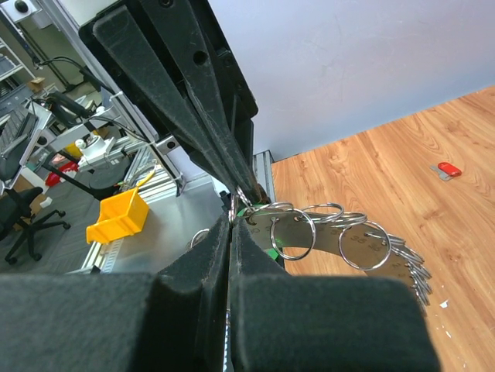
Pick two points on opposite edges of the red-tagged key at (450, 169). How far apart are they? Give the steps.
Physical size ~ 4.3 cm
Endpoints: (439, 163), (459, 175)
Apparent size = sqrt((459 - 439)**2 + (175 - 163)**2) = 23 px
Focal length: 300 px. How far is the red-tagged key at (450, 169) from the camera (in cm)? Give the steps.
Depth = focal length * physical size / apparent size = 300 * 4.3 / 23 = 56.1 cm
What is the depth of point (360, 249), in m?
0.17
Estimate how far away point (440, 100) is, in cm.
80.5
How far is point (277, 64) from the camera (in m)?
0.75
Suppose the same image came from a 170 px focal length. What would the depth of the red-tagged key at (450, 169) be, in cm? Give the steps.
Depth = focal length * physical size / apparent size = 170 * 4.3 / 23 = 31.8 cm
